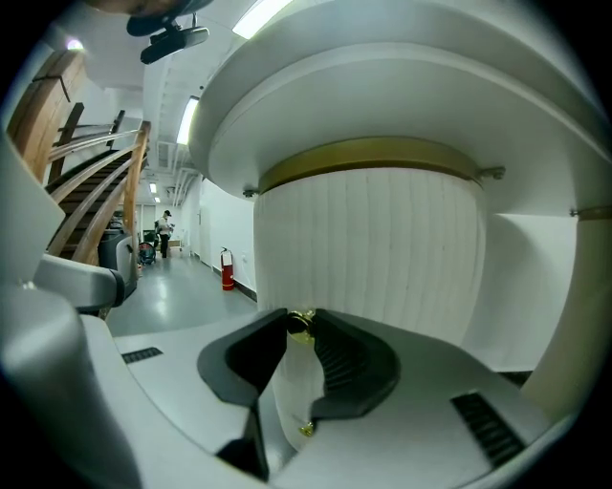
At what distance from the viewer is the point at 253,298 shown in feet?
4.39

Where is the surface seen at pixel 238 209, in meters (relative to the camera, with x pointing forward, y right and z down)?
(1.420, -0.707, -0.331)

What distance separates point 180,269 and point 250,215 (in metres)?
2.27

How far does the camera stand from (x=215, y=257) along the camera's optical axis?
6.892 feet

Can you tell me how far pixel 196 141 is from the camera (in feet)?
0.37

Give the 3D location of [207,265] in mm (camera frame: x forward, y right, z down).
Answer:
(2552, -1958, 479)

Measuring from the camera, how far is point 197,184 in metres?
3.07

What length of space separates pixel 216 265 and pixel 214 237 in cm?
46.6

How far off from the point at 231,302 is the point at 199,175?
135.89 inches

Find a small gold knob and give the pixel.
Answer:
[298,325]

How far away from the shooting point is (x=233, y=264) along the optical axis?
1583mm

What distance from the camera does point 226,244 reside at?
171.3 cm

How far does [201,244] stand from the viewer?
285.2 cm

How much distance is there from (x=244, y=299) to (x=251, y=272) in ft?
1.18

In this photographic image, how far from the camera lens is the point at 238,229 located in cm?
143.8
